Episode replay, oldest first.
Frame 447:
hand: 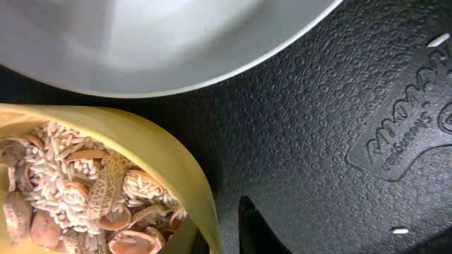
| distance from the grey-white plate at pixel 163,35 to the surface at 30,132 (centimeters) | 7.4 |
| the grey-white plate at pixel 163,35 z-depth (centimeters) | 9.4 |
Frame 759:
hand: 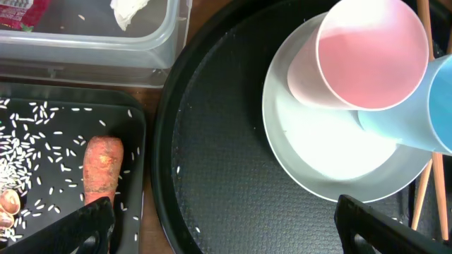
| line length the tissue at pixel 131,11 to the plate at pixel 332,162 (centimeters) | 24.4 |
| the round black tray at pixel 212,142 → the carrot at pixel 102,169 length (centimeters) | 10.0 |
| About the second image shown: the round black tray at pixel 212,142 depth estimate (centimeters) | 22.8 |
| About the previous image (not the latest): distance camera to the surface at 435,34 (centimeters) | 8.3 |
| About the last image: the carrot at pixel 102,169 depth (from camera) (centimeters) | 19.1 |
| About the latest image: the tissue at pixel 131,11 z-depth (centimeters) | 20.5 |
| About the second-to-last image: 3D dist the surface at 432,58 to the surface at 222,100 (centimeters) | 8.2 |
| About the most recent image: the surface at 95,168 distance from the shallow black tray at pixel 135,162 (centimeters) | 3.7 |
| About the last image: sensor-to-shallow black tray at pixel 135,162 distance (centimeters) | 22.1 |
